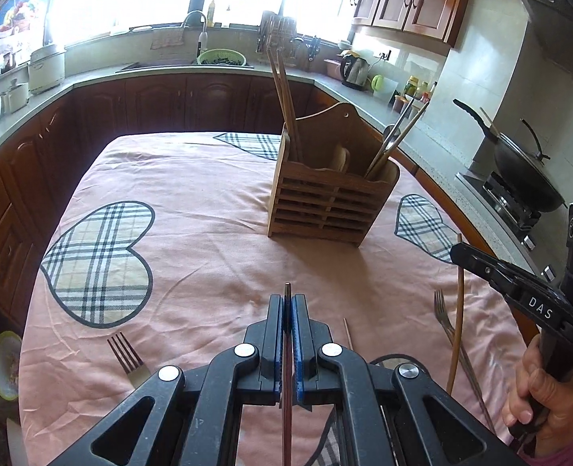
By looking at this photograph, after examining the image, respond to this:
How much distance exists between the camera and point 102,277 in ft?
0.827

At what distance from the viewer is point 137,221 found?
0.332 meters

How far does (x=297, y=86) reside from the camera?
135.0 cm

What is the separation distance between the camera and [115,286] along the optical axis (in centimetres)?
25.1

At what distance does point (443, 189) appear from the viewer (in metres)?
0.638

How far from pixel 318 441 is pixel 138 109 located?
63.31 inches

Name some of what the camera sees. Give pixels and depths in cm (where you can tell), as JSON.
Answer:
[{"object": "thin stick", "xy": [348, 334], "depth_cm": 28.1}, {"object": "kitchen counter", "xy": [188, 70], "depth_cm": 109.3}, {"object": "slatted wooden utensil holder", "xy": [331, 202], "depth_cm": 33.2}, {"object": "wok", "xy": [523, 174]}, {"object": "dark thin chopstick", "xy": [286, 386]}]

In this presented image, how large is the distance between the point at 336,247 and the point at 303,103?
133.5 cm

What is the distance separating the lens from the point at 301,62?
1657 mm

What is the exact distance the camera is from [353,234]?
14.91 inches

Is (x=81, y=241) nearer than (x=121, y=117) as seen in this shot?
Yes

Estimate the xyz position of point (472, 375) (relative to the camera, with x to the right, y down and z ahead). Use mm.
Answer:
(286, 215, 259)

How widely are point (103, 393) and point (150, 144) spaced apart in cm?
51.1

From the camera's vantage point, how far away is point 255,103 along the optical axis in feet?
4.437

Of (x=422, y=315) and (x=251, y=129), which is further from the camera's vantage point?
(x=251, y=129)

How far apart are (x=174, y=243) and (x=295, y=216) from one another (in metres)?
0.171

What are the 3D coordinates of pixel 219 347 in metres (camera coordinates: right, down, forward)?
(-0.070, 0.118, 0.237)

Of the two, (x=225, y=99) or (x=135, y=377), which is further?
(x=225, y=99)
